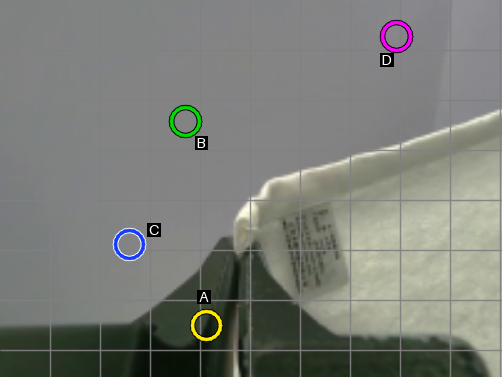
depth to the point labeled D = 75 cm
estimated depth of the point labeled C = 63 cm
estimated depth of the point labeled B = 60 cm
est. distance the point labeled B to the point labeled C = 21 cm
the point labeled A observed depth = 7 cm
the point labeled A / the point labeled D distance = 80 cm
